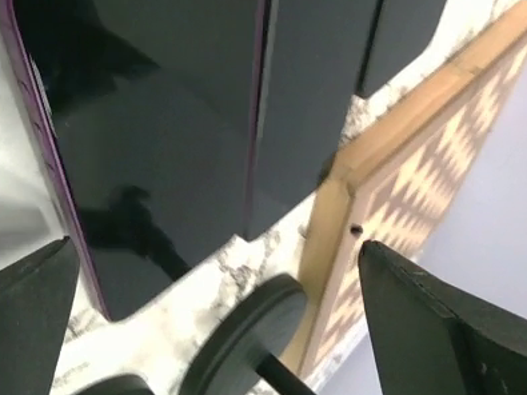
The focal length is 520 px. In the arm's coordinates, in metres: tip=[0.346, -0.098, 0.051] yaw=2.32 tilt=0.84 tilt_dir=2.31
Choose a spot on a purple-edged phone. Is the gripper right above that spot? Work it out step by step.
Purple-edged phone: pixel (143, 87)
Spot straight below the gripper: (139, 191)
Gap right in the picture ~ 0.009 m
Gap up in the picture ~ 0.036 m
Picture right, in the arm's axes = (cos(yaw), sin(yaw)) = (cos(2.32), sin(2.32)) = (-0.681, 0.732)
Picture up, in the arm's axes = (-sin(yaw), cos(yaw)) = (-0.732, -0.681)
Move = gap right * picture right + gap up * picture up = 0.009 * (-0.681, 0.732) + 0.036 * (-0.732, -0.681) = (-0.032, -0.018) m
New position = tip + move = (0.346, -0.098) + (-0.032, -0.018) = (0.314, -0.116) m
Distance to move = sqrt((-0.032)**2 + (-0.018)**2) = 0.037 m
Lined up (within 0.02 m)? 0.037 >= 0.02, so no
